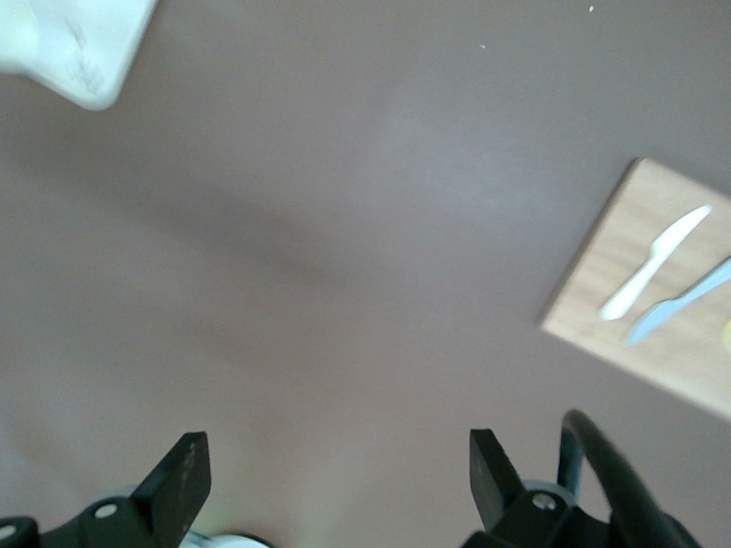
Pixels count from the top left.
Tell me the distance from the viewpoint to the spot at pixel (x=660, y=476). In centimetres, please.

It's about 61.7 cm away.

Measured from the camera, is the spot at pixel (x=436, y=298) farther than the spot at pixel (x=583, y=425)?

yep

From the spot at pixel (x=705, y=407), how far is the spot at pixel (x=458, y=321), in centimetres?

Somewhere around 35.6 cm.

How far away does the spot at pixel (x=458, y=321) sit from the point where this was shot, in centimetres?

It's roughly 58.1 cm from the lens.

